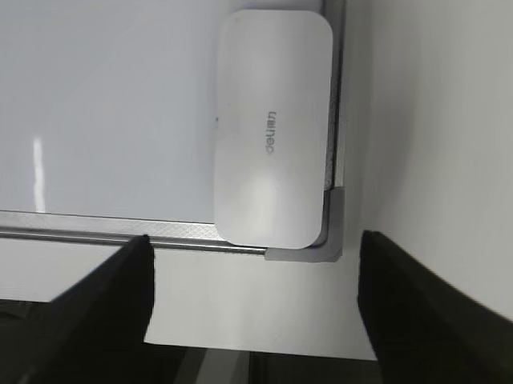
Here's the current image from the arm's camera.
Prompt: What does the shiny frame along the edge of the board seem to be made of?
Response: It seems to be made of metal, perhaps aluminium.

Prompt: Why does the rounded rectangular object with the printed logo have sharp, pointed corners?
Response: It doesn't; its corners are rounded.

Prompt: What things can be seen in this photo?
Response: A whiteboard with a metallic frame and a grey corner piece, a pale rounded block with a logo lying on it, a white surface underneath, and two dark gripper fingers at the lower edge.

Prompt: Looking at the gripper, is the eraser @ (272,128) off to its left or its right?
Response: right

